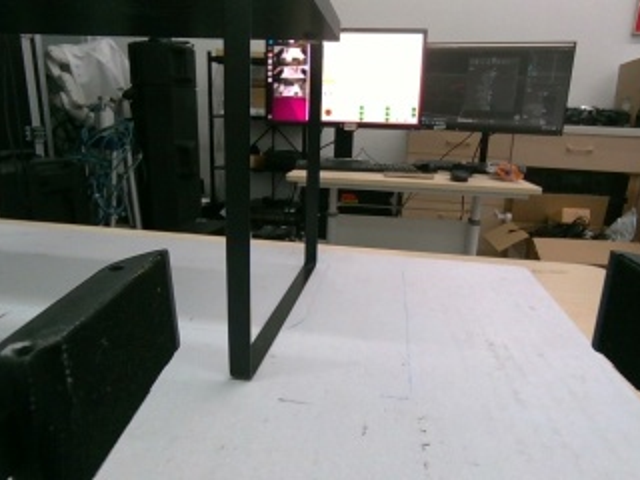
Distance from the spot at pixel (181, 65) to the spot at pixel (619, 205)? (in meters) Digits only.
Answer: 2.49
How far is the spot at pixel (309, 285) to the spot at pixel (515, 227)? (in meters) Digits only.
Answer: 2.03
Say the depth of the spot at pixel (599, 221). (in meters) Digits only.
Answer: 2.18
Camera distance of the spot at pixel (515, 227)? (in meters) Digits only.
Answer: 2.14
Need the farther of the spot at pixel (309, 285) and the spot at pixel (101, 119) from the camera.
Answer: spot at pixel (101, 119)
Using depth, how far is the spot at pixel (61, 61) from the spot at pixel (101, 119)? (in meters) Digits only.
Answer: 0.50
